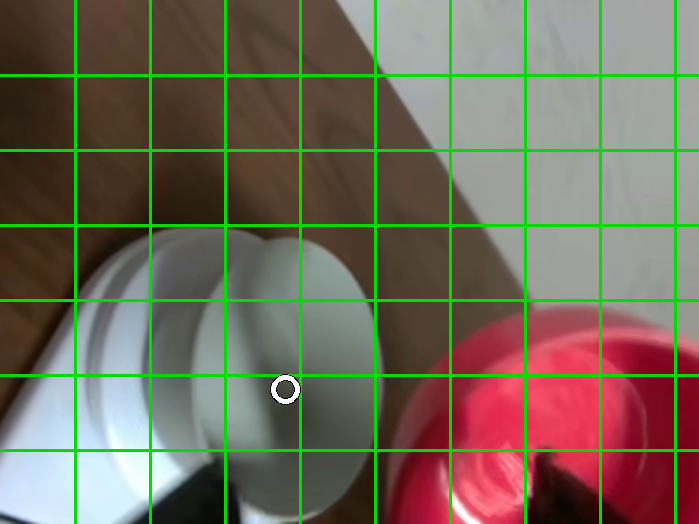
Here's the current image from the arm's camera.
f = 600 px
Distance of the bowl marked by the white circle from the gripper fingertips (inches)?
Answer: 8.8
